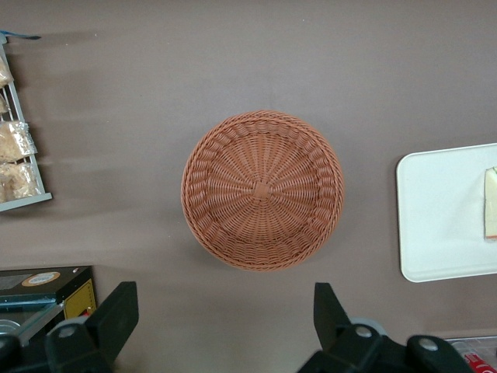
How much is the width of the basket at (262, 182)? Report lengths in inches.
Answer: 11.5
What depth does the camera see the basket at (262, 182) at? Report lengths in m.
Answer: 0.585
